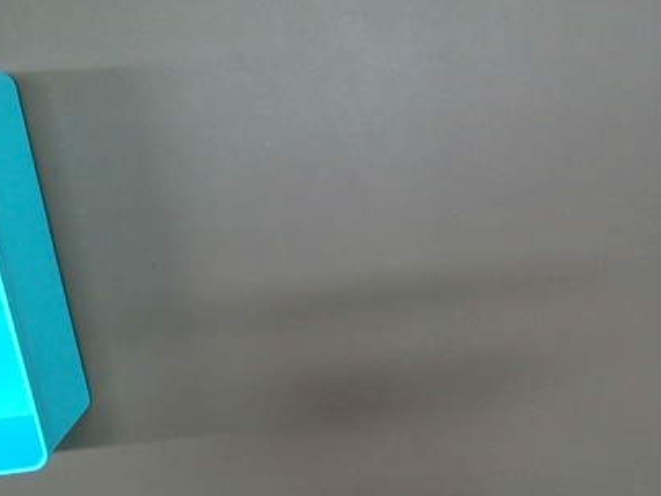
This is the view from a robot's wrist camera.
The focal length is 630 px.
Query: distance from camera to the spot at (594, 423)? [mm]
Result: 577
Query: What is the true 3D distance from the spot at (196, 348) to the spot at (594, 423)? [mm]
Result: 385
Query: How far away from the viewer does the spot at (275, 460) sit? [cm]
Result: 60.7
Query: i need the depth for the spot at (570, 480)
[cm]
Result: 58.9
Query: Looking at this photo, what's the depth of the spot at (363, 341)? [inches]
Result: 22.9
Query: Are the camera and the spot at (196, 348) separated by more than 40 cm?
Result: Yes.
